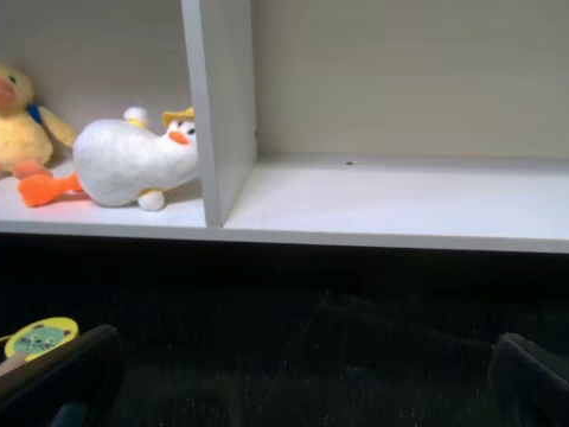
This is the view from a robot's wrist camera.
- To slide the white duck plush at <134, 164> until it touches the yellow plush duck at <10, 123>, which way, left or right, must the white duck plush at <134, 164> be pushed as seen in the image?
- Left
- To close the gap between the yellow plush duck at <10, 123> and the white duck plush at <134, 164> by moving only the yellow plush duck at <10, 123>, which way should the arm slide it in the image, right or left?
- Right
